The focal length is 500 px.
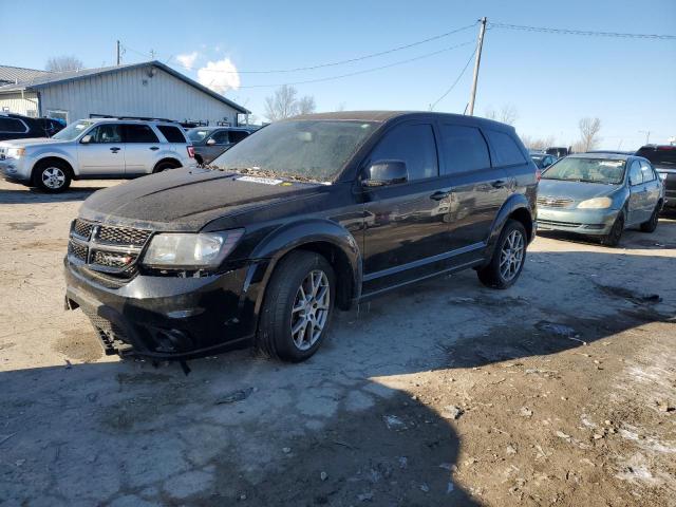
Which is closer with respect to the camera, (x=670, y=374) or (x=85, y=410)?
(x=85, y=410)

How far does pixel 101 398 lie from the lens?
10.2 feet

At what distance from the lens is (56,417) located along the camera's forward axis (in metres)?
2.90

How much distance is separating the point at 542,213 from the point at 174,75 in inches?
1029

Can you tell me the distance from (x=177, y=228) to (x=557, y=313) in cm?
407

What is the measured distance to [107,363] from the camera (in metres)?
3.55

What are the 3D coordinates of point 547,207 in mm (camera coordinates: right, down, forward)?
(3958, -867, 9398)

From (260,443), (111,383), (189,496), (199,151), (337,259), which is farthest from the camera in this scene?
(199,151)

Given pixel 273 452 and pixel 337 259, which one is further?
pixel 337 259

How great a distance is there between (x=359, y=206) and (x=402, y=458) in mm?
1932

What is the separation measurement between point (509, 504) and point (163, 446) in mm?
1806

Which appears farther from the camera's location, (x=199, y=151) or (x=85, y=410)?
(x=199, y=151)

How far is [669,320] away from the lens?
5.30m

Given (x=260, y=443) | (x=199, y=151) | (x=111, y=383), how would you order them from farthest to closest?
1. (x=199, y=151)
2. (x=111, y=383)
3. (x=260, y=443)

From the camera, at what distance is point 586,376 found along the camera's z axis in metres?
3.83

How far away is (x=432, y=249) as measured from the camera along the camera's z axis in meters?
4.70

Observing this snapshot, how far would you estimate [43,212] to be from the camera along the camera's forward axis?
9680mm

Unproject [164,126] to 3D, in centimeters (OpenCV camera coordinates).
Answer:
(-476, -349, 1363)

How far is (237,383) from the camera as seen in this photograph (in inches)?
133

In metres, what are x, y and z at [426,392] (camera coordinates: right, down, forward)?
(0.60, 0.95, 3.41)

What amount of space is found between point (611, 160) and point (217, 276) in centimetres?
975

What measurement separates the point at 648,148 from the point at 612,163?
6674mm

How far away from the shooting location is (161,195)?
3.50 meters
